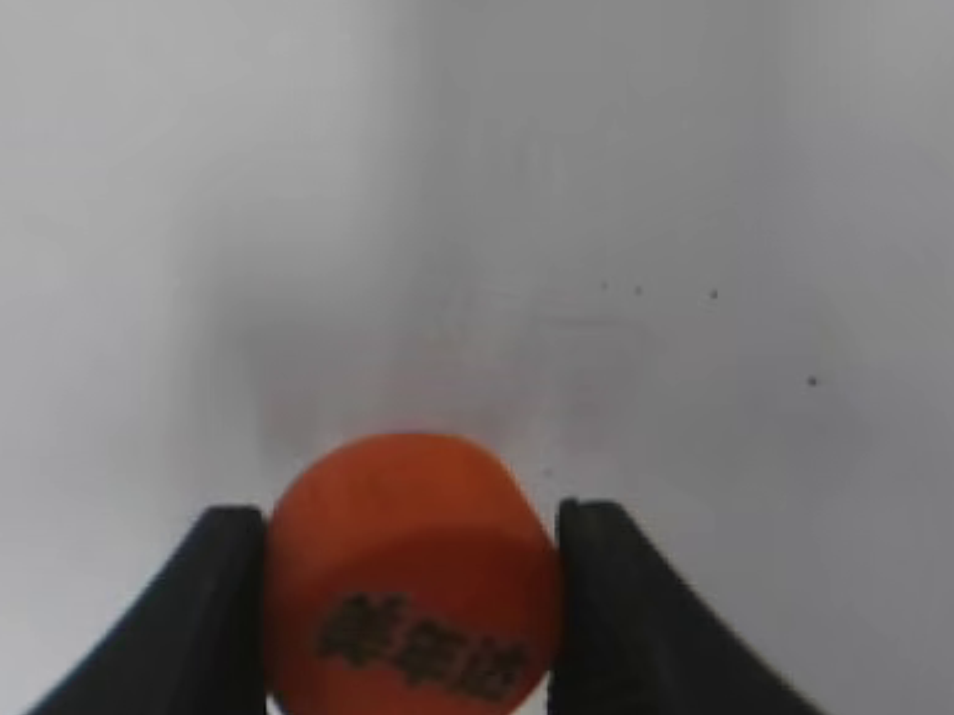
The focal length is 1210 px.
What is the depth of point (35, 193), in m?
0.136
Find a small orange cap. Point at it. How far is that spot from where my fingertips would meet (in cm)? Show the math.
Where the fingertips would meet: at (415, 603), depth ≈ 12.1 cm
Small orange cap: at (412, 595), depth ≈ 10.4 cm
Forward = object depth - fingertip depth = 10.4 - 12.1 = -1.7 cm
Right of the fingertips ≈ 0.0 cm
Down from the fingertips ≈ -0.4 cm
Distance = sqrt(forward^2 + right^2 + down^2) = sqrt((-1.7)^2 + 0.0^2 + (-0.4)^2) = 1.7 cm
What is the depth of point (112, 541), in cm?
14.2
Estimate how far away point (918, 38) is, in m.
0.130
